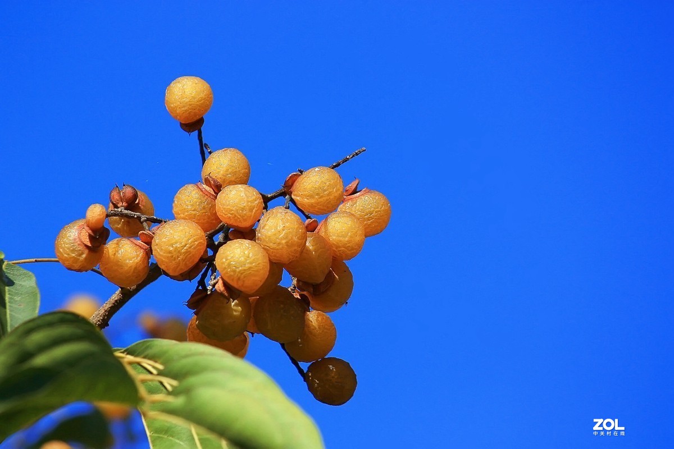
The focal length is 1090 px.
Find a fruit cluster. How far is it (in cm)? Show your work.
Location: (242, 249)
Edges: (110, 195), (350, 294)
Size in pixels = sqrt((350 - 110)^2 + (294 - 195)^2) = 260 px
True size: about 8.8 cm
Distance = focal length * true size / size in pixels = 1090 * 8.8 / 260 = 36.9 cm
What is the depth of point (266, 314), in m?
0.369
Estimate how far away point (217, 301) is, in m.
0.357
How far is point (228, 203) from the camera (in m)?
0.358
